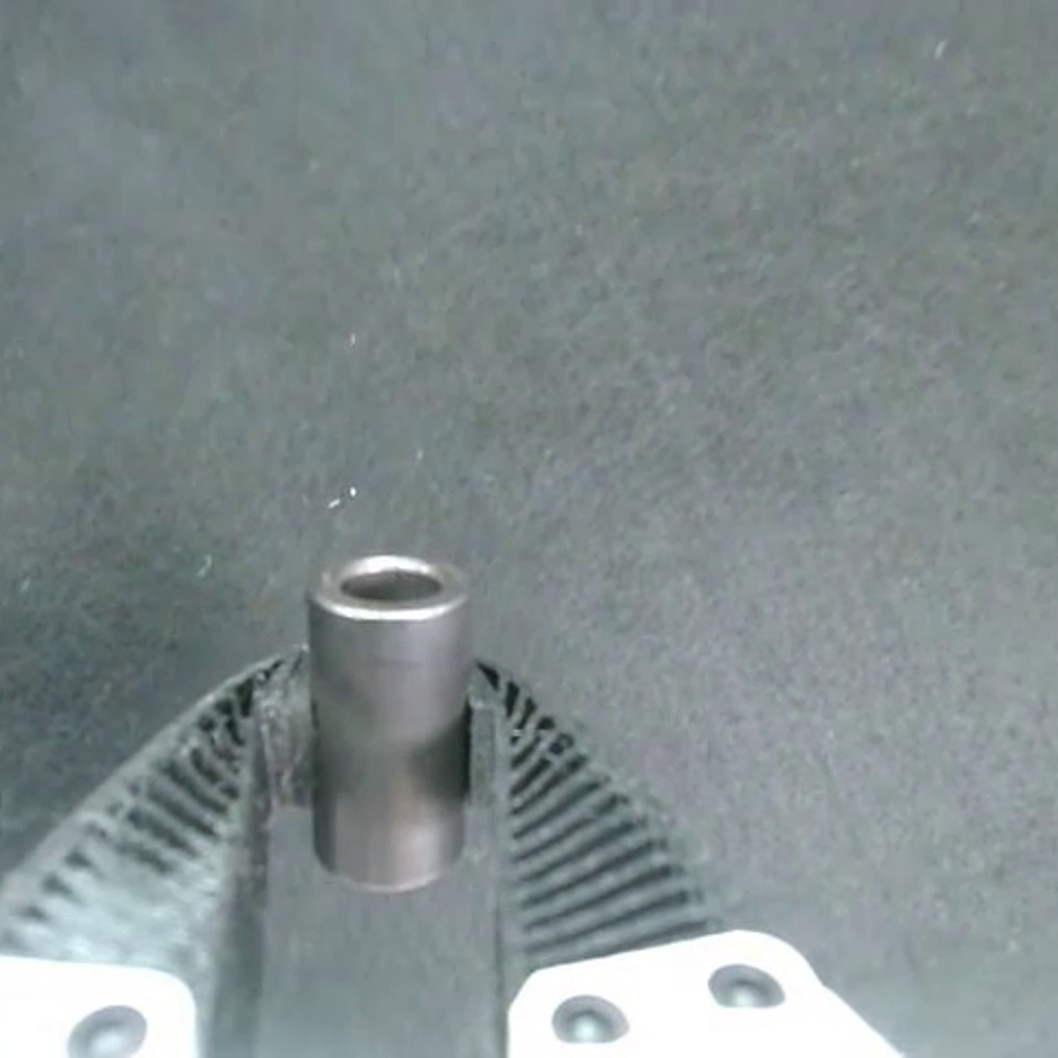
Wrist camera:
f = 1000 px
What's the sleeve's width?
~1.8 cm
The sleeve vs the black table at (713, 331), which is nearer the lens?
the sleeve
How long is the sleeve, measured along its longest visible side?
~4.1 cm
